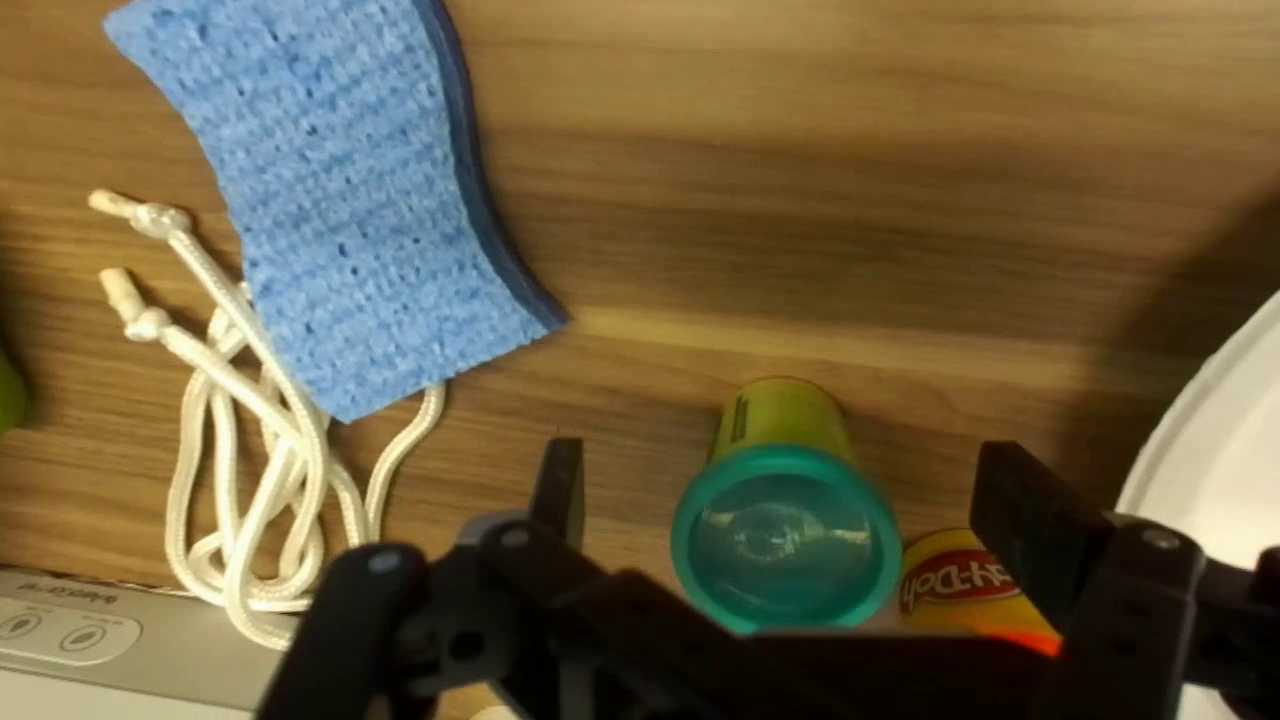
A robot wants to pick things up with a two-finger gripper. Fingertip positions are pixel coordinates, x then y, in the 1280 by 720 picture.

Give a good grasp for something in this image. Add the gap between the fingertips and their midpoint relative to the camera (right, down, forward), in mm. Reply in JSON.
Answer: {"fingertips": [[641, 472], [931, 476]], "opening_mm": 73, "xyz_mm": [35, 28, 188]}

